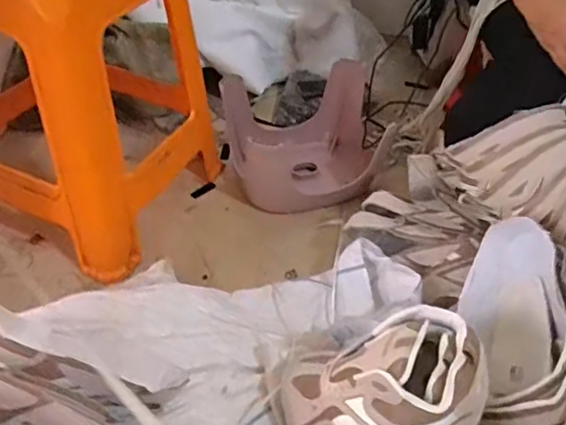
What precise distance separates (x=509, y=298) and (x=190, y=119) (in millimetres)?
598

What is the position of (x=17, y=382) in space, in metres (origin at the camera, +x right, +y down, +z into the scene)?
(-0.251, 0.161, 0.549)

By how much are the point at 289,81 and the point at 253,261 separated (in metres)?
0.530

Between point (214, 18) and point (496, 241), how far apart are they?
0.852m

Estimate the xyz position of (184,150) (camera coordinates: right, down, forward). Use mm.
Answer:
(-172, -108, 1008)

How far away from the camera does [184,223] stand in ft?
3.536

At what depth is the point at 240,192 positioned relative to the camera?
1123mm

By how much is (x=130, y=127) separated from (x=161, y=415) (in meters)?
0.744

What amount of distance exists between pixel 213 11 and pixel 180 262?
0.627 meters

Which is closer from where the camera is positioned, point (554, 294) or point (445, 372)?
point (445, 372)

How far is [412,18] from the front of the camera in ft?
4.371

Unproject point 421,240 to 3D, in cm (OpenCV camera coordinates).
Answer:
(21.4, 4.3, 89.5)

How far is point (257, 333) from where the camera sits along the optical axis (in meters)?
0.856

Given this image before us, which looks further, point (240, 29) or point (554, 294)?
point (240, 29)

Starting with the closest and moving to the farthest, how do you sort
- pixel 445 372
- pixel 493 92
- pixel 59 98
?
pixel 445 372, pixel 59 98, pixel 493 92

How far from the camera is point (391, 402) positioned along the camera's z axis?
568 mm

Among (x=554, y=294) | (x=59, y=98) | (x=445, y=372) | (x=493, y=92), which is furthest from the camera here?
(x=493, y=92)

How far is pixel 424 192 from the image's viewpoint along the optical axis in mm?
935

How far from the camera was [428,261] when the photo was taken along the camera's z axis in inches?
34.41

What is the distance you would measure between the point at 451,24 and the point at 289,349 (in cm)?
86.9

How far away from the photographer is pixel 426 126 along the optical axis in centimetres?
116.4

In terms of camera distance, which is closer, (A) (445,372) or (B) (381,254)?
(A) (445,372)

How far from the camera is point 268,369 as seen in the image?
772 millimetres
